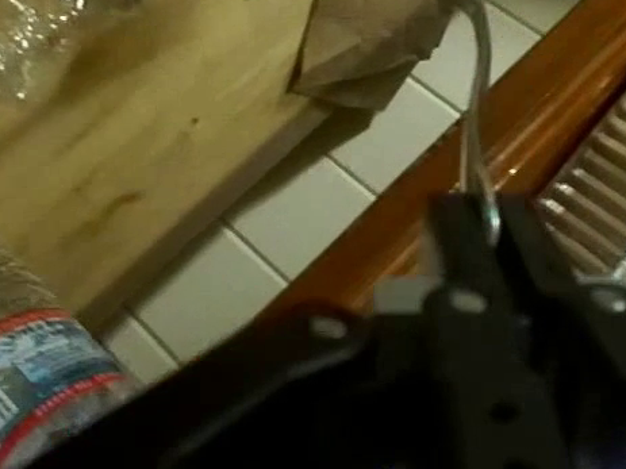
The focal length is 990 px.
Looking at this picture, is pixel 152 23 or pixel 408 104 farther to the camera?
pixel 408 104

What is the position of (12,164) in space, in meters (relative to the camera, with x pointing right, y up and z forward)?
(-0.131, 0.031, 0.429)

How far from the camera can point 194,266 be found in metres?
0.621

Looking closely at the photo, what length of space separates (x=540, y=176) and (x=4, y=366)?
0.252 m

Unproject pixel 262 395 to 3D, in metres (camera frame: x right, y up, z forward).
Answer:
(-0.005, -0.017, 0.107)

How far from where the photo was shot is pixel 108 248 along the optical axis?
20.46 inches

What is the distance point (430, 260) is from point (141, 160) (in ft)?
1.186

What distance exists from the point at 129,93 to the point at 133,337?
7.61 inches

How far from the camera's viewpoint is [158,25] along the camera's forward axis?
1.447 feet

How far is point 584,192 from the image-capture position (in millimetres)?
442

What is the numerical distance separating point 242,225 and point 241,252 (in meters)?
0.019

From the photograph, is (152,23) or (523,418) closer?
(523,418)

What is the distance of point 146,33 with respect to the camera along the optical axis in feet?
1.440

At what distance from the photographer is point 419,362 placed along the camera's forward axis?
122mm

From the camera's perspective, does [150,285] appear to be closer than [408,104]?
Yes

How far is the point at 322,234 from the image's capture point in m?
0.645

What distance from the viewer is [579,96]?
0.450m
